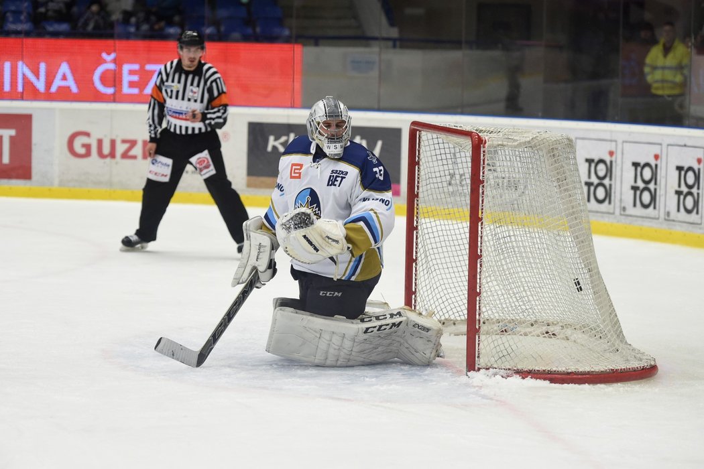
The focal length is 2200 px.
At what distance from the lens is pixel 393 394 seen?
21.9 feet

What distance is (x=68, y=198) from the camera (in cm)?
1752

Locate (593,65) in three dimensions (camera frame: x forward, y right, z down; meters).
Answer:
(16.95, 1.86, -1.31)

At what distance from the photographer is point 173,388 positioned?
22.0 feet

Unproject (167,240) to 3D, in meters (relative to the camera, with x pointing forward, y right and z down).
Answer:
(13.71, -1.15, 0.04)

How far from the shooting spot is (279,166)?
755 centimetres

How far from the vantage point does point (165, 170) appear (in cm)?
1248

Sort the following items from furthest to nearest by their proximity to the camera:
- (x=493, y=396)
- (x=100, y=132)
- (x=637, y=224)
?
(x=100, y=132), (x=637, y=224), (x=493, y=396)

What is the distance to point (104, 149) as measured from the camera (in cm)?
1753

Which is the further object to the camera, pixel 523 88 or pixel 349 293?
pixel 523 88

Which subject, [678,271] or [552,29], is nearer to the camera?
[678,271]

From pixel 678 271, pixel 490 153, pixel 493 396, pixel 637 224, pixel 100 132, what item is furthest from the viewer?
pixel 100 132

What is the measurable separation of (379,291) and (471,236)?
3520 millimetres

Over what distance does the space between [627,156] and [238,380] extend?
7.74 meters

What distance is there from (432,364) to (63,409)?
1676 millimetres

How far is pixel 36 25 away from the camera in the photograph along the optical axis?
1803 cm

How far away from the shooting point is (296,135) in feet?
54.9

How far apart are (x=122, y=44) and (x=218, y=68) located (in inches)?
31.5

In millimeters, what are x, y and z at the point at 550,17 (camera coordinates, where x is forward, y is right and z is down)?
(17547, 1581, -1731)

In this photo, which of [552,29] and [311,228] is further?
[552,29]

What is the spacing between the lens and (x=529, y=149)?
8.02m

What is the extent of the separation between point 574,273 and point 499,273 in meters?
0.27

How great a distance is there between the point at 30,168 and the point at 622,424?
11861mm
